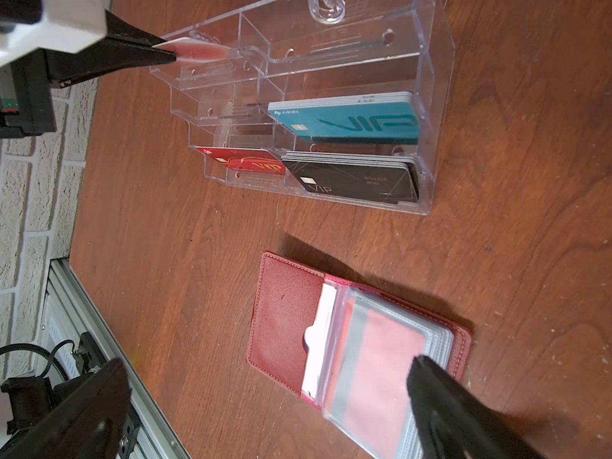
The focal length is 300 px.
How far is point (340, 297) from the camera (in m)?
0.224
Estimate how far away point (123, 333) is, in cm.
46.1
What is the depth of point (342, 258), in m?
0.240
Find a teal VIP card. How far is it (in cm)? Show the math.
Position in the image: (348, 123)
Endpoints: (272, 118), (416, 118)
Apparent size = 416 - 272 = 144 px
Physical size ~ 8.7 cm
Distance from the camera = focal length * physical size / apparent size = 300 * 8.7 / 144 = 18.1 cm
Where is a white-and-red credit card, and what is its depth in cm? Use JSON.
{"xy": [200, 52], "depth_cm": 20.7}
